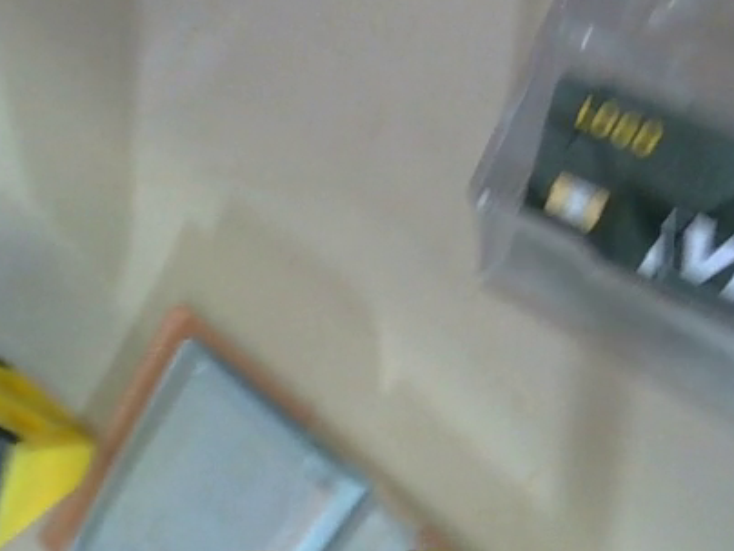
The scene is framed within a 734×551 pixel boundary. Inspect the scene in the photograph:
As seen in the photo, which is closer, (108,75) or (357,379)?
(357,379)

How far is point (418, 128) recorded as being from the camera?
19.4 cm

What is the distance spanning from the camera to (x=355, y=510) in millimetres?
187

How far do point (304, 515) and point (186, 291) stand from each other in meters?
0.08

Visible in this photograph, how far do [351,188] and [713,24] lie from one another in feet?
0.31

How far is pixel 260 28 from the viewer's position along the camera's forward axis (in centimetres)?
21.5

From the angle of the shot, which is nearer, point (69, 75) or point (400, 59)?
point (400, 59)

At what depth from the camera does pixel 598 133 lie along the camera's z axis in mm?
136

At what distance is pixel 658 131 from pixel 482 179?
0.189 feet

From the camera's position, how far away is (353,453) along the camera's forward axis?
0.20m

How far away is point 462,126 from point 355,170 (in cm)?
3.2

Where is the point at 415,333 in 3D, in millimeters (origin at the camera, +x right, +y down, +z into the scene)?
(13, 16, 192)

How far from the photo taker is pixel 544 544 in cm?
17.6

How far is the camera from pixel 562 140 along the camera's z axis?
14.1 cm

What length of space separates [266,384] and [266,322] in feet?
0.06

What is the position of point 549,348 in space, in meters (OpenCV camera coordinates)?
(0.045, 0.018, 0.178)

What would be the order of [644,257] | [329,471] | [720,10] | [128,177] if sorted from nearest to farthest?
[644,257] < [720,10] < [329,471] < [128,177]

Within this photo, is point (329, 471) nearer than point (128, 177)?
Yes

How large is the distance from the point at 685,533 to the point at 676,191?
0.08 metres

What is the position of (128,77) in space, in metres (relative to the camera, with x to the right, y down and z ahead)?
(-0.078, -0.065, 0.236)

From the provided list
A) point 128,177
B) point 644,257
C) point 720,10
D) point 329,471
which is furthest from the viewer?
point 128,177

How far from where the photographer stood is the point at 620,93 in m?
0.13

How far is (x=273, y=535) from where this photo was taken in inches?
7.58
